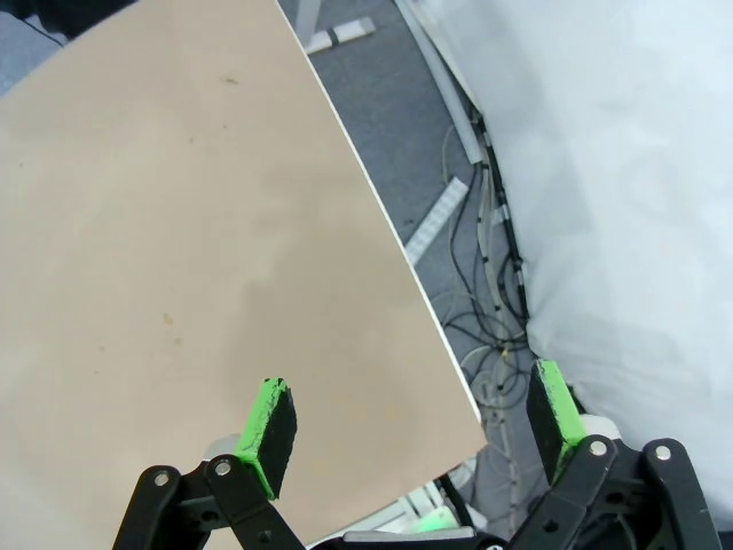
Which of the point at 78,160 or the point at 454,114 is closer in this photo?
the point at 78,160

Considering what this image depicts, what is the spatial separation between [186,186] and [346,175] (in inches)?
5.24

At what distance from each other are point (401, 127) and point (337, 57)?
293 mm

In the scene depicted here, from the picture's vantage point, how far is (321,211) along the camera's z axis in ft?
1.099

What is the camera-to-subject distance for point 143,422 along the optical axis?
0.309 m

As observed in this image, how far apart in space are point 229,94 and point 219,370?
0.231 m

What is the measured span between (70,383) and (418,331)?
318 millimetres

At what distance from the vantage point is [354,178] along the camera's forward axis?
0.339 meters

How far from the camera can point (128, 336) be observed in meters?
0.304

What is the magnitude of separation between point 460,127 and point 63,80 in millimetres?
1163

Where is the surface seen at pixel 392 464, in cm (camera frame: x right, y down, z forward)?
(1.9, 17.0, 36.5)

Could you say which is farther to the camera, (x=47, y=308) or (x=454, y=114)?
(x=454, y=114)

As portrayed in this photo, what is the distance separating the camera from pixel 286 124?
0.323 metres

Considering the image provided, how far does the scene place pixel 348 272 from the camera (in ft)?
1.130

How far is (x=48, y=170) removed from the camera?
27.6 cm

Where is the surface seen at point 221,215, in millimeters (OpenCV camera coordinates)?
(-121, -54, 317)

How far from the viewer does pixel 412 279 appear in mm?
351

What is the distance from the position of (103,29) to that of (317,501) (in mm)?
485

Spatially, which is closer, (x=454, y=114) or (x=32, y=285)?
(x=32, y=285)

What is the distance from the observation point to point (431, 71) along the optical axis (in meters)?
1.205

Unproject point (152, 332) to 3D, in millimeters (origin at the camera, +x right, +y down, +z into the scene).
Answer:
(-181, 41, 309)
